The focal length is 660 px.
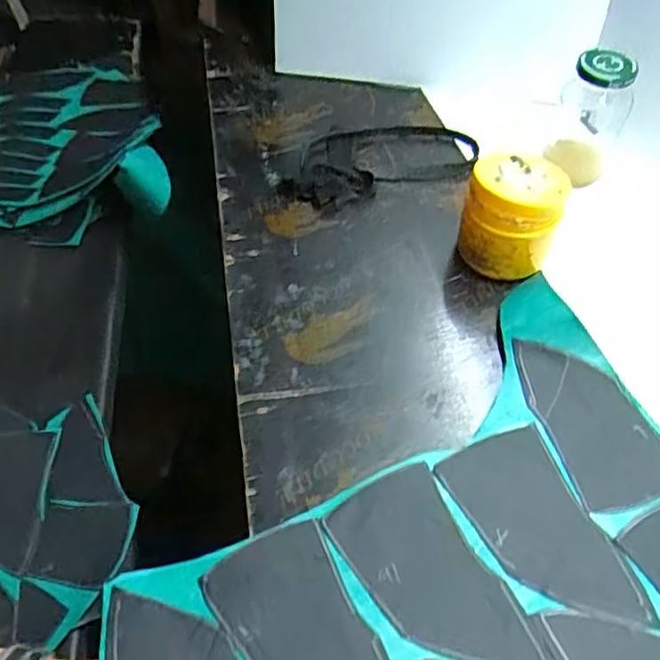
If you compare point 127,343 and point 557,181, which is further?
point 127,343

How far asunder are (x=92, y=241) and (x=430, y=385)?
65.1 cm

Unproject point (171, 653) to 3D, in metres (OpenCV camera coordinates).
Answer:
(-0.109, 0.221, 0.454)

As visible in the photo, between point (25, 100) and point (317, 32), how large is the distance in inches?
23.64

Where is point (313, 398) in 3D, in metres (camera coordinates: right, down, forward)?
(-0.015, 0.061, 0.588)

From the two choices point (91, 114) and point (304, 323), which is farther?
point (91, 114)

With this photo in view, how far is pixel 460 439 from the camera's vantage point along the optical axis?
55.8 centimetres

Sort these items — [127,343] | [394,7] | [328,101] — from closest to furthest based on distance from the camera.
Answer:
[328,101]
[394,7]
[127,343]

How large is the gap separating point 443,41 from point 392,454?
70.6cm

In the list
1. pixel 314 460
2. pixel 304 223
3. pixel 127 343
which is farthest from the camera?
pixel 127 343

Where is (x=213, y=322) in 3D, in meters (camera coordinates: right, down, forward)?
(-0.206, -0.013, 1.177)

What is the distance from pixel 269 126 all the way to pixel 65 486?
0.48m

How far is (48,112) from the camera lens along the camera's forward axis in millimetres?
1211

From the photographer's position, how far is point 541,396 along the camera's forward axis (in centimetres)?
57.5

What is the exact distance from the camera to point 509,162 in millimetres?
621

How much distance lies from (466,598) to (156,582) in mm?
229

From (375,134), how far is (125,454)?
0.81m

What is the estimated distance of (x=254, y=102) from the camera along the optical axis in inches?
32.78

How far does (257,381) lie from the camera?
600 millimetres

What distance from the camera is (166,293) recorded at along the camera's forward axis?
1.11 metres

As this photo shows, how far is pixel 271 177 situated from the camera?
73.8cm

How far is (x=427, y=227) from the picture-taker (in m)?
0.70

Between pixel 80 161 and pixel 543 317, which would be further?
pixel 80 161
